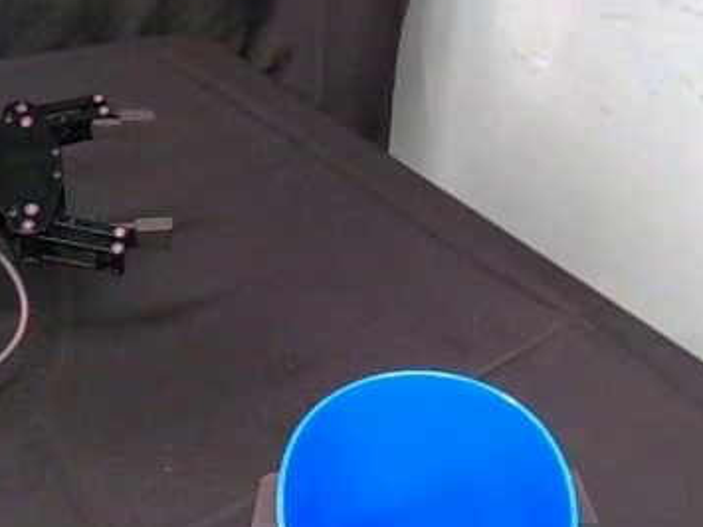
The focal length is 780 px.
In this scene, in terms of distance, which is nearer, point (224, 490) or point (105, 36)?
point (224, 490)

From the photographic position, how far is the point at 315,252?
1.777 ft

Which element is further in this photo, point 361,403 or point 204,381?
point 204,381

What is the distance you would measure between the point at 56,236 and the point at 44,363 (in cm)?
9.4

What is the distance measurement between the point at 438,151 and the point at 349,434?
0.894 metres

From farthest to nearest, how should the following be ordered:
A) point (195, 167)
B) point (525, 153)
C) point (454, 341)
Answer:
point (525, 153), point (195, 167), point (454, 341)

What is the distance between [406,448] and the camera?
181 mm

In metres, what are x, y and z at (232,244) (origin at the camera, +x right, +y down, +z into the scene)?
(-0.082, -0.013, 0.545)

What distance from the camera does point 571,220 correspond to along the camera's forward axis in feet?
2.887

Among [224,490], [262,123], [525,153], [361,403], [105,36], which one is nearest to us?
[361,403]

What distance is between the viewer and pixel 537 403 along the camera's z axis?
433mm

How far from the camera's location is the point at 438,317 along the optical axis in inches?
19.33

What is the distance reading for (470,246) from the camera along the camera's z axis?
22.03 inches

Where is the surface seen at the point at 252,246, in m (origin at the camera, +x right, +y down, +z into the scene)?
(-0.068, -0.011, 0.544)

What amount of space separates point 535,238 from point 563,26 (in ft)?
0.814

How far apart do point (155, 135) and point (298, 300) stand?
253 mm

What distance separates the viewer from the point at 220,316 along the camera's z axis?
48.1cm

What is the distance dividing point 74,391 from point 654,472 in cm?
31.0

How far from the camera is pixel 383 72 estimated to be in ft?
2.906

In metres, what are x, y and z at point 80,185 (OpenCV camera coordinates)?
(-0.204, -0.058, 0.595)

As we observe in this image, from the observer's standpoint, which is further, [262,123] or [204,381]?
[262,123]

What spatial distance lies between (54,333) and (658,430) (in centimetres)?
34.8

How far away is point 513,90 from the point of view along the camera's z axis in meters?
0.895
